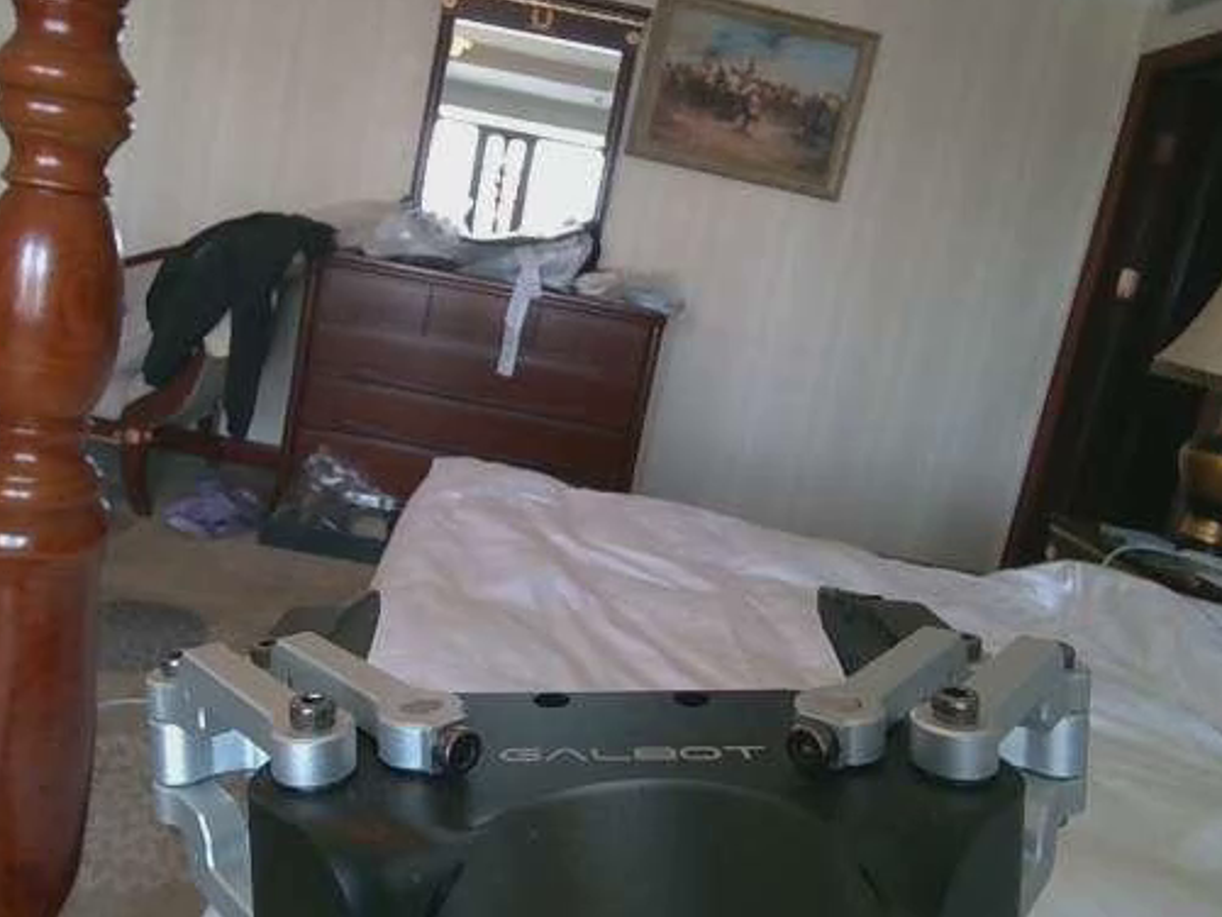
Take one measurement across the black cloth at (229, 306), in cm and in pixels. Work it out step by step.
Actual size ≈ 38.5 cm
Opposite edges: (159, 273), (272, 326)
Apparent size = √((272 - 159)² + (326 - 273)²) = 125 px
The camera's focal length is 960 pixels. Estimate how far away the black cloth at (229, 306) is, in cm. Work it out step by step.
Depth = focal length × actual size / apparent size = 960 × 38.5 / 125 = 295.7 cm
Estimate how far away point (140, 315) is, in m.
2.989
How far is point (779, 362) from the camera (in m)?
3.676
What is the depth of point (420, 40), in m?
3.472
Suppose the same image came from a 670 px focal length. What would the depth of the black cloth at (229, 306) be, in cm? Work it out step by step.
Depth = focal length × actual size / apparent size = 670 × 38.5 / 125 = 206.4 cm
